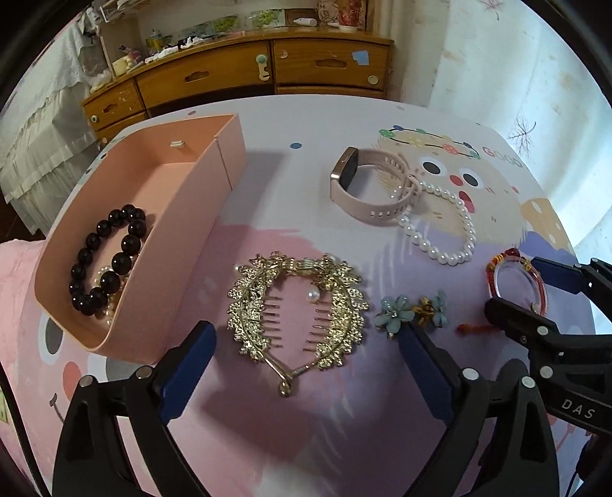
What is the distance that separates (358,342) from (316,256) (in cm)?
5.5

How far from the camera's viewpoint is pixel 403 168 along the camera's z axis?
153 millimetres

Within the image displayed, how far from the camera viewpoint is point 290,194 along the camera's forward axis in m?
0.17

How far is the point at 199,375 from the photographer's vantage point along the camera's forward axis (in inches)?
3.44

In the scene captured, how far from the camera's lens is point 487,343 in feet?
0.35

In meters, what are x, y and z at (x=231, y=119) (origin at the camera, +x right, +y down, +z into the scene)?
(-0.052, -0.098, 0.139)

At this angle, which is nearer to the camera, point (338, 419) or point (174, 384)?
point (174, 384)

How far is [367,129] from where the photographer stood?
0.21m

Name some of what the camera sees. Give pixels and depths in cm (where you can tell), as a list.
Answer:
- gold hair comb (297, 306): 12.4 cm
- pink box (191, 199): 12.1 cm
- black bead bracelet (107, 260)
- blue flower clip (411, 312): 11.6 cm

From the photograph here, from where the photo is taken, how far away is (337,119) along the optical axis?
225mm

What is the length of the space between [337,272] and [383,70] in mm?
698

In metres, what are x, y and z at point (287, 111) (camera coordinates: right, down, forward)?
(-0.020, -0.175, 0.239)

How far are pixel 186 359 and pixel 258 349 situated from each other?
0.134 ft

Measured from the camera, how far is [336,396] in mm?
100

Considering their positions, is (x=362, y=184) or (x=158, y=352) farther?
(x=362, y=184)

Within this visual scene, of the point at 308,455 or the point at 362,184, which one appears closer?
the point at 308,455

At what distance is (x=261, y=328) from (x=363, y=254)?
0.07 m

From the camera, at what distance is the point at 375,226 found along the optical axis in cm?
14.9
